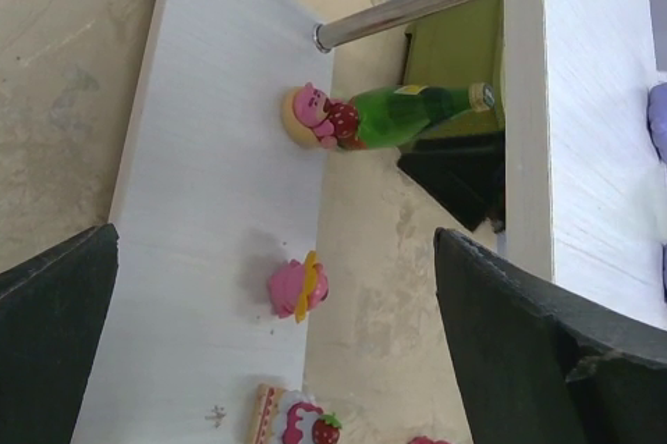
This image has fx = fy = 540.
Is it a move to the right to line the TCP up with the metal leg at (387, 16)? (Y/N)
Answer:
Y
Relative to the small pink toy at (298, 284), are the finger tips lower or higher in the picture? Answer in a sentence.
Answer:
The finger tips are higher in the picture.
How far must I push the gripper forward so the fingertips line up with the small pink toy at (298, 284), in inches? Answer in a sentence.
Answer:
Ignoring sideways offset, the small pink toy at (298, 284) is ahead of the fingertips along the tool axis by 5 in.
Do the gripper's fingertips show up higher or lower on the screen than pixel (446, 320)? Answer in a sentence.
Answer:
The gripper's fingertips are higher in the frame.
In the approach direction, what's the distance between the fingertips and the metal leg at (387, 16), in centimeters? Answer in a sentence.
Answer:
Counting only the direction the gripper points, the metal leg at (387, 16) is ahead of the jaw tips by 33 cm.
